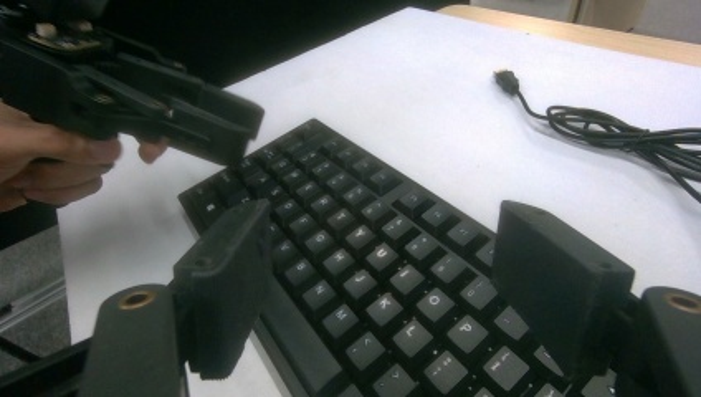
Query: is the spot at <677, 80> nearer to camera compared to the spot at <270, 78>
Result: Yes
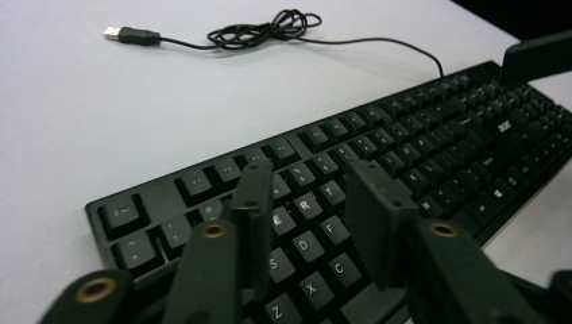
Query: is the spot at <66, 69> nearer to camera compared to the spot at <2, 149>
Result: No
